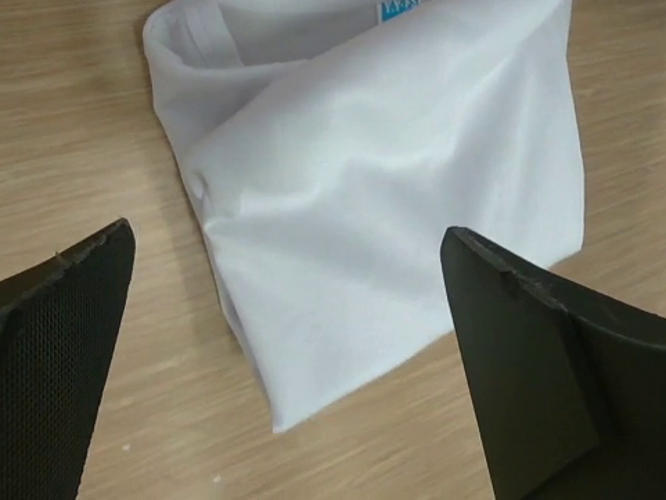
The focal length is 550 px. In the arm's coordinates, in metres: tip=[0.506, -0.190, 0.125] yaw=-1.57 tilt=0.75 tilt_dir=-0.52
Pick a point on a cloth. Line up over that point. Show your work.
Cloth: pixel (348, 119)
Going straight down, the gripper lands at: (226, 184)
Gap right in the picture ≈ 0.046 m
Gap up in the picture ≈ 0.022 m
Picture right, in the arm's axes = (cos(yaw), sin(yaw)) = (cos(-1.57), sin(-1.57)) = (0.001, -1.000)
Picture up, in the arm's axes = (-sin(yaw), cos(yaw)) = (1.000, 0.001)
Move = gap right · picture right + gap up · picture up = 0.046 · (0.001, -1.000) + 0.022 · (1.000, 0.001) = (0.022, -0.046) m
Goal = tip + move = (0.506, -0.190) + (0.022, -0.046) = (0.528, -0.236) m
Distance to move = √(0.022² + (-0.046)²) = 0.051 m
Lined up before the move (within 0.02 m)? 0.051 ≥ 0.02, so no
